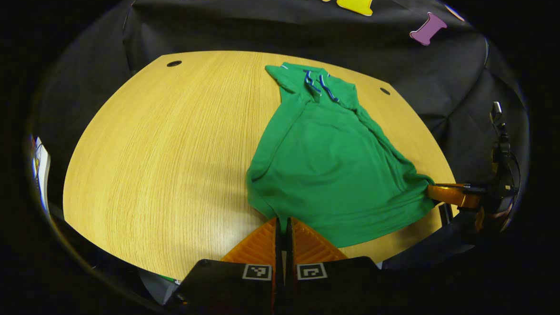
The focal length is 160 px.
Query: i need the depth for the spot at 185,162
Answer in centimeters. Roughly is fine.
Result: approximately 20 centimeters
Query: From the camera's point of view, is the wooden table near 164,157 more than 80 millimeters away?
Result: yep
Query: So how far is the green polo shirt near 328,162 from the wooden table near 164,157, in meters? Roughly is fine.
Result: approximately 0.27 meters
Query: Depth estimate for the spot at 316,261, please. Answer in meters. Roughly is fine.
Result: approximately 0.07 meters
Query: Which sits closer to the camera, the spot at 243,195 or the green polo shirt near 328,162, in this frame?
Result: the spot at 243,195
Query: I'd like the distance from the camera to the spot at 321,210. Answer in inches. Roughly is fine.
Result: approximately 8 inches
